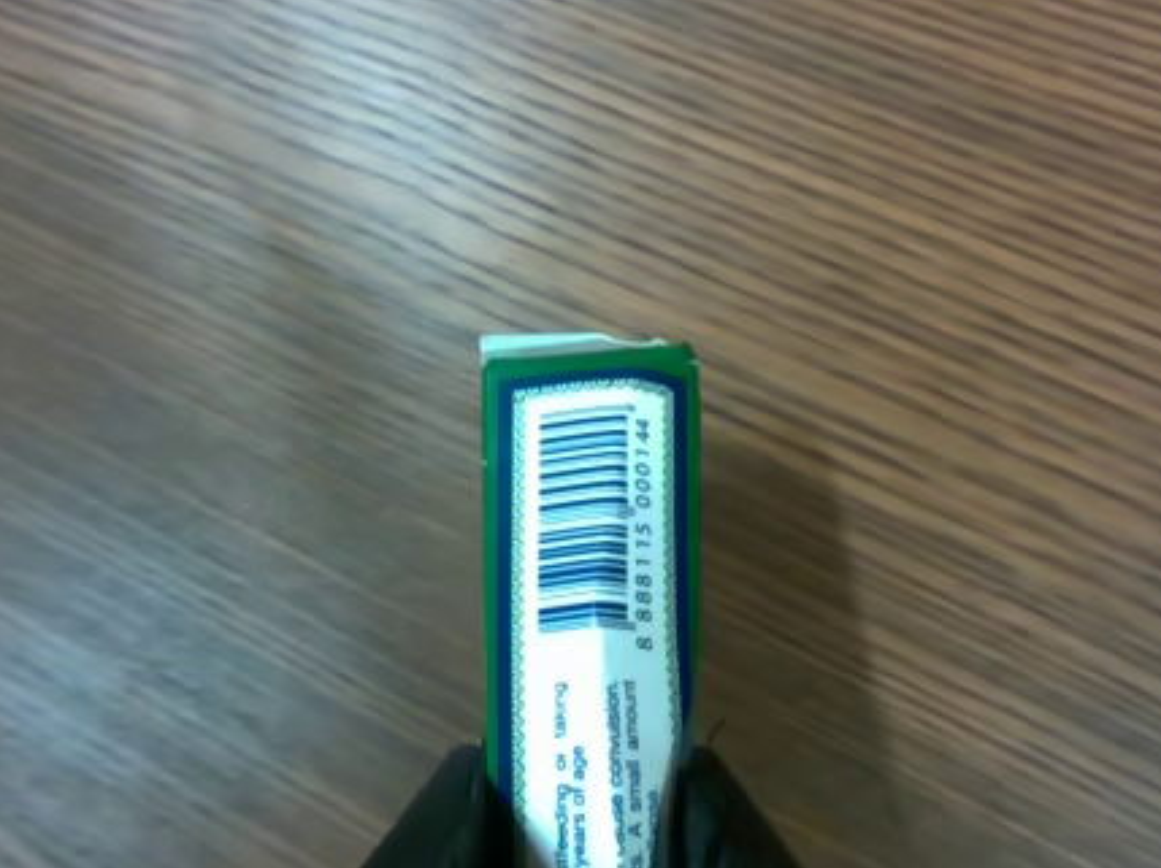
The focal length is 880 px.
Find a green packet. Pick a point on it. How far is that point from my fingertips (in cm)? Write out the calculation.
Where the fingertips would meet: at (584, 787), depth ~ 9.5 cm
Green packet: at (585, 396), depth ~ 8.7 cm
Forward = object depth - fingertip depth = 8.7 - 9.5 = -0.8 cm
Right of the fingertips ~ 0.0 cm
Down from the fingertips ~ -4.2 cm
Total distance = sqrt(forward**2 + right**2 + down**2) = sqrt((-0.8)**2 + 0.0**2 + (-4.2)**2) = 4.3 cm
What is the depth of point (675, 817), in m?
0.08
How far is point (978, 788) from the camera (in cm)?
12.3
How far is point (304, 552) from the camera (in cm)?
14.5
